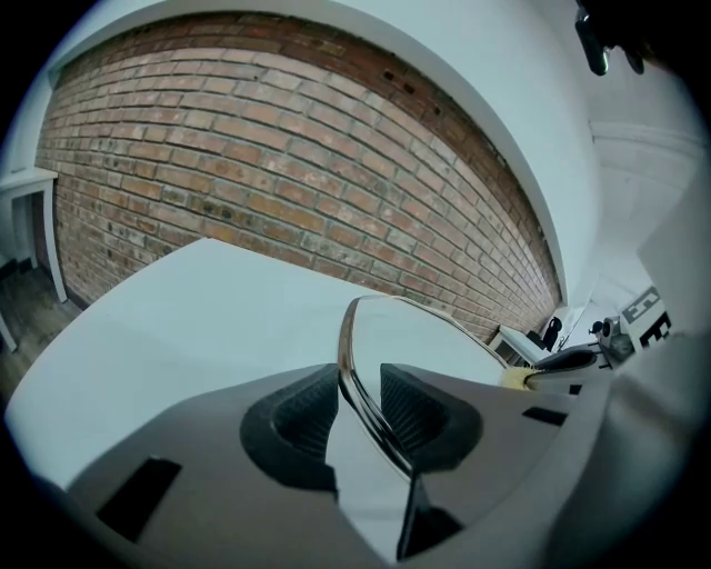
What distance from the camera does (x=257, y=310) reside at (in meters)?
0.20

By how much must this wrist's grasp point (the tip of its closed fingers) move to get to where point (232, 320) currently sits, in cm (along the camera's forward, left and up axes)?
(5.9, 15.5, 0.9)

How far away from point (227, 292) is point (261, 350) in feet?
0.35

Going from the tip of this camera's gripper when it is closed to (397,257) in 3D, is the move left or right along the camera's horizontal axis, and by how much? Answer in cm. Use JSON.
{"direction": "right", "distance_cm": 12.9}

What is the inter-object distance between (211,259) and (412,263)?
584 millimetres

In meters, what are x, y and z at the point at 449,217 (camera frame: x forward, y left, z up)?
(0.551, -0.338, 0.242)

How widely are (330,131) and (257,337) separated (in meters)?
0.51

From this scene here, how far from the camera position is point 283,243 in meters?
0.46

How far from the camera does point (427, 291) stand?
676 millimetres

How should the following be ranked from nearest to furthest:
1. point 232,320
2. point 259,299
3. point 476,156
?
point 232,320 → point 259,299 → point 476,156

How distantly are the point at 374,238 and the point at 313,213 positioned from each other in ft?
0.66

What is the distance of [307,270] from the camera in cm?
39.4

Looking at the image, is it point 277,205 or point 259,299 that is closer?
point 259,299

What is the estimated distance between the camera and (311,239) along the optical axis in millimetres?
476

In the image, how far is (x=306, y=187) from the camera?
1.346ft

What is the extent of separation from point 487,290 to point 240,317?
3.464 feet

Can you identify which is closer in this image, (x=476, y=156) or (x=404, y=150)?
(x=404, y=150)

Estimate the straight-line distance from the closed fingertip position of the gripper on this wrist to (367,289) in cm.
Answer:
35.3

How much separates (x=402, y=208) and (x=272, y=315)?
0.48 meters

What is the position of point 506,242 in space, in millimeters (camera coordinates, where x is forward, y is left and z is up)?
(686, -763, 206)

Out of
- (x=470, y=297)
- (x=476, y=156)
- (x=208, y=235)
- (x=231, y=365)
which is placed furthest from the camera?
(x=470, y=297)

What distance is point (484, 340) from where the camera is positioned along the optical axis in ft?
3.46

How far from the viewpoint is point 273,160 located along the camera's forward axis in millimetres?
358

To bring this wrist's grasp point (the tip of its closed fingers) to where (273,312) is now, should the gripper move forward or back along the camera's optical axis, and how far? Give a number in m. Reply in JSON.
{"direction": "forward", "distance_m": 0.108}

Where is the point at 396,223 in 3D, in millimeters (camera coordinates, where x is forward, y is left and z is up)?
(518, -124, 191)

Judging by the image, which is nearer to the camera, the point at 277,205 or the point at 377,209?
the point at 277,205

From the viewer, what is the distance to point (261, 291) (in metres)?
0.24
